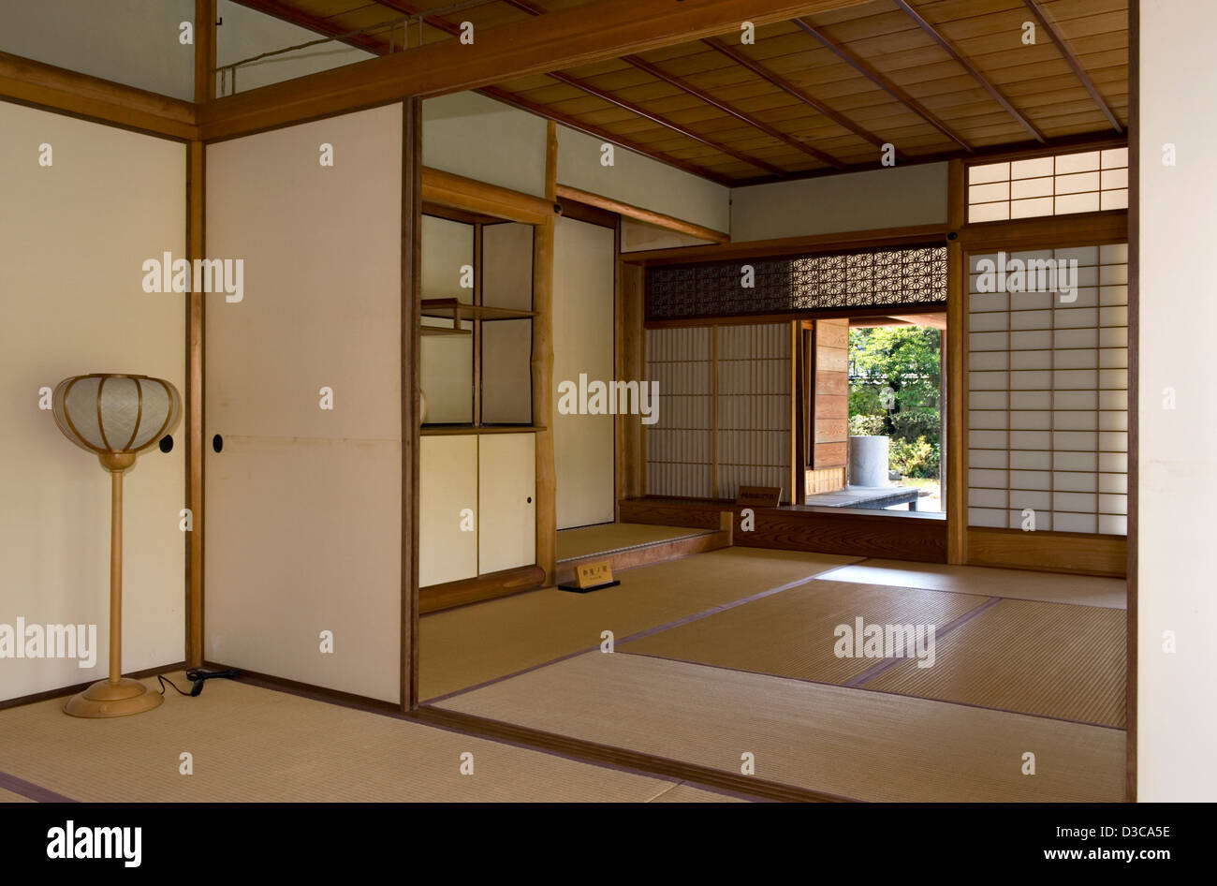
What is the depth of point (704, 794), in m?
2.635
